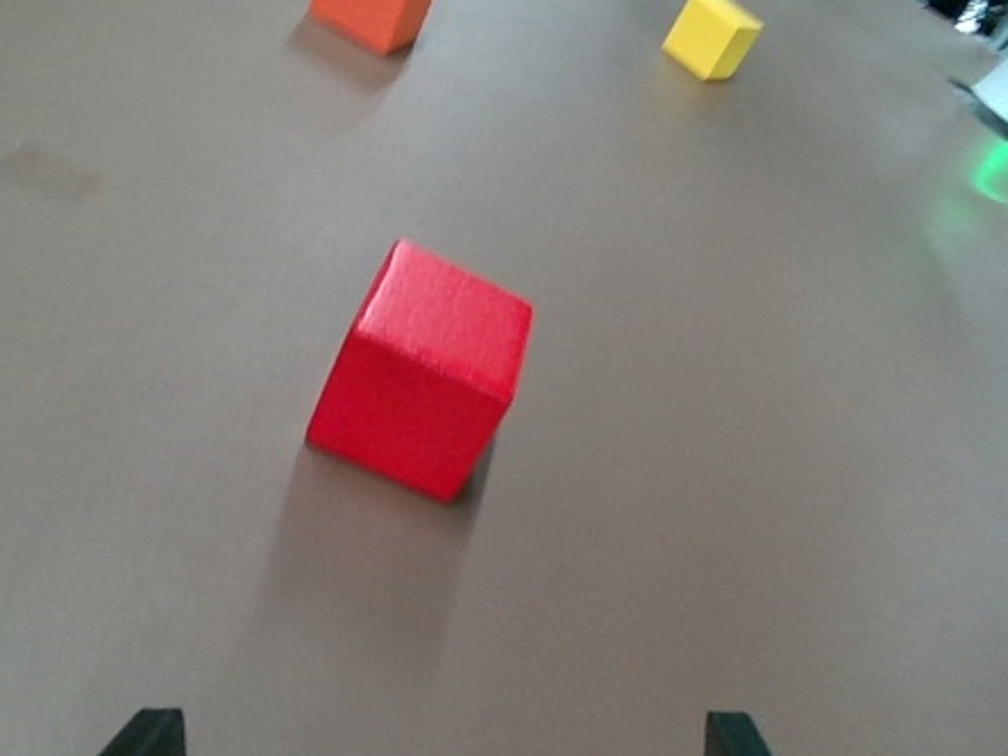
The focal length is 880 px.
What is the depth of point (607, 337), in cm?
37.6
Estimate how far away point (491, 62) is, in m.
0.542
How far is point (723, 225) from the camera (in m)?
0.517
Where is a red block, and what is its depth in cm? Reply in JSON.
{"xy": [421, 384], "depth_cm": 24.5}
